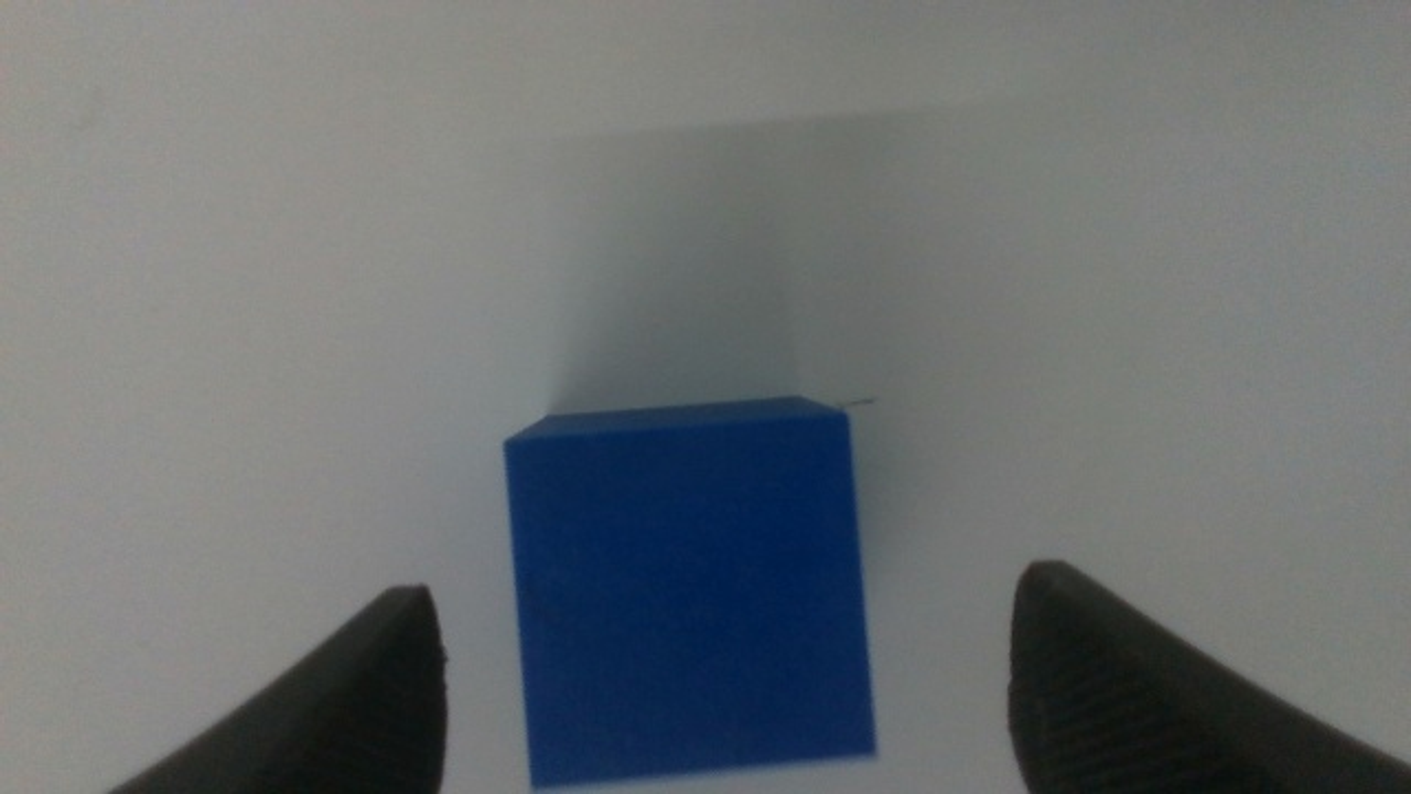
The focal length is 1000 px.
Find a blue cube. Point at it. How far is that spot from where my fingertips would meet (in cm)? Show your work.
Where the fingertips would meet: pixel (747, 642), depth ≈ 11.9 cm
Blue cube: pixel (684, 510), depth ≈ 13.6 cm
Forward = object depth - fingertip depth = 13.6 - 11.9 = 1.7 cm
Right of the fingertips ≈ -0.8 cm
Down from the fingertips ≈ -1.4 cm
Distance = sqrt(forward^2 + right^2 + down^2) = sqrt(1.7^2 + (-0.8)^2 + (-1.4)^2) = 2.3 cm
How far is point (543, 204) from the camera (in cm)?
18.2
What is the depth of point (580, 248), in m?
0.183
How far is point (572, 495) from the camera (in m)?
0.135
